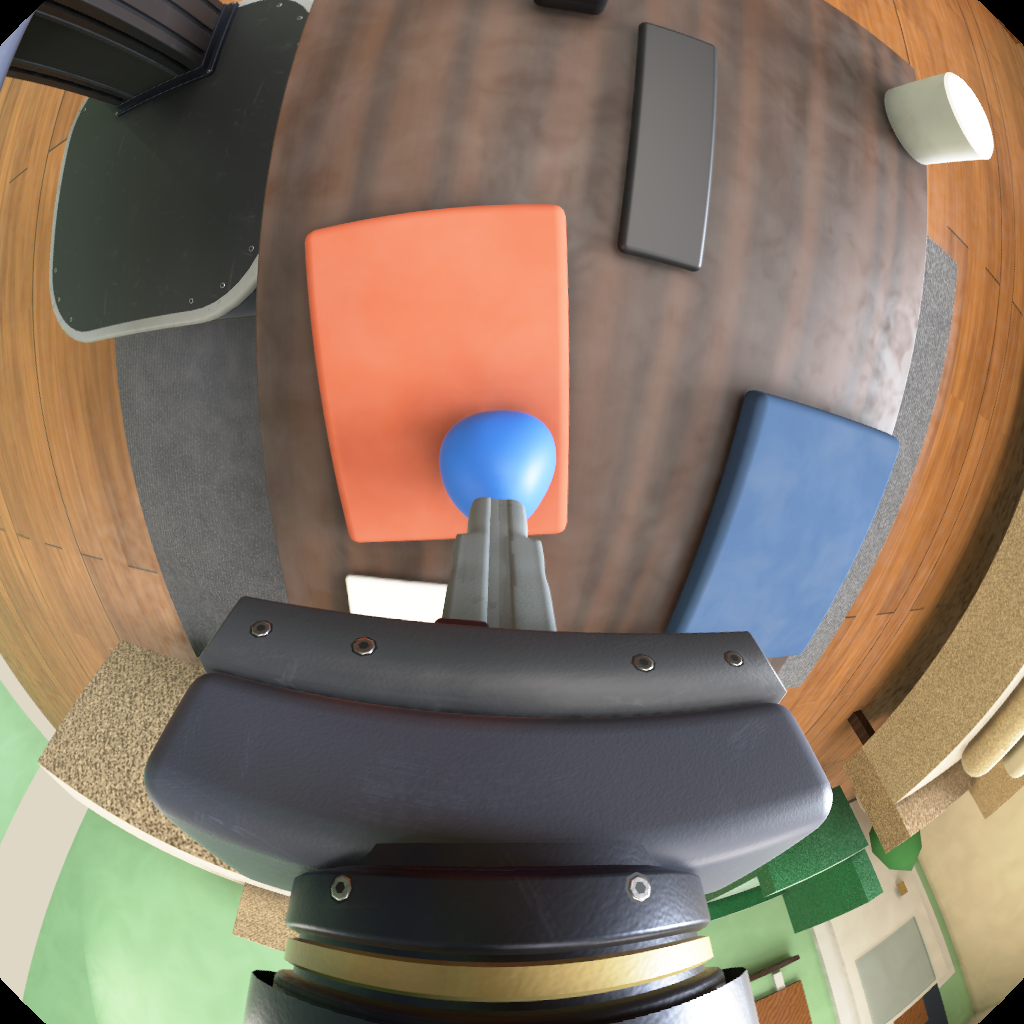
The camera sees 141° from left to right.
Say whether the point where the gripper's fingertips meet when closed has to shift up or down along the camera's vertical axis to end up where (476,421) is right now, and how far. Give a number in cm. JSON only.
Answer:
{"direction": "up", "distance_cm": 5.0}

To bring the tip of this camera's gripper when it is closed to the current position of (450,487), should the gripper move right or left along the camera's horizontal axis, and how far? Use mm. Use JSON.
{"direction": "left", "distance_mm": 26}

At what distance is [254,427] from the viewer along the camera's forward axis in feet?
2.17

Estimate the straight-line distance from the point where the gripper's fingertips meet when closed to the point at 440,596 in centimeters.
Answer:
18.9

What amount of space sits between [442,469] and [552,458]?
58mm

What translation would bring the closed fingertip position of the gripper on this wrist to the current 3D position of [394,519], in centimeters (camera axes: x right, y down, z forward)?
(-7.5, 0.2, 11.7)

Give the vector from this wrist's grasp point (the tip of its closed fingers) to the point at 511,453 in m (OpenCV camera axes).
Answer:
(0.006, -0.032, 0.037)

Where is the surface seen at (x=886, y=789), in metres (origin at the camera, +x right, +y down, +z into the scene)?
(1.563, 1.158, 0.950)

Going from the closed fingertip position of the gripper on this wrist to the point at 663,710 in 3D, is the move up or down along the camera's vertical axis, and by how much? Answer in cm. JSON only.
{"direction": "down", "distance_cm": 3.0}

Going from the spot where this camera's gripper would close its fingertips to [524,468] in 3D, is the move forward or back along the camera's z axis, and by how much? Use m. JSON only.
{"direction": "forward", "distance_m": 0.038}

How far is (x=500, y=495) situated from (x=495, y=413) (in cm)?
4.6

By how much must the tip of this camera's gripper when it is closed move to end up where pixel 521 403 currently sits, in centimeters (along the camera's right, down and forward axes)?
(1.2, -7.0, 8.4)

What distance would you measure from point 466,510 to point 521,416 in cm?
5.7

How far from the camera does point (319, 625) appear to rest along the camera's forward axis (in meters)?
0.07

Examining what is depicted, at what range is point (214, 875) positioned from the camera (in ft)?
4.91

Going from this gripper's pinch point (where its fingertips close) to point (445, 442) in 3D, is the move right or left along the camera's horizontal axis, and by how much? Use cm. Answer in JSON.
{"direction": "left", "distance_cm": 2.9}

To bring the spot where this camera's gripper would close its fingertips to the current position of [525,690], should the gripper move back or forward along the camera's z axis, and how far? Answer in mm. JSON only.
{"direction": "back", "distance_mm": 100}

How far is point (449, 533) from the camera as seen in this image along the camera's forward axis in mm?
288

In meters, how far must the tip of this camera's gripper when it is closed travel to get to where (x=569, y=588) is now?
0.20

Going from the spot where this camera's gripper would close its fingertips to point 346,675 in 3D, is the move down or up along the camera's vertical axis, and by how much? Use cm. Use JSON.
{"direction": "down", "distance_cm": 2.3}
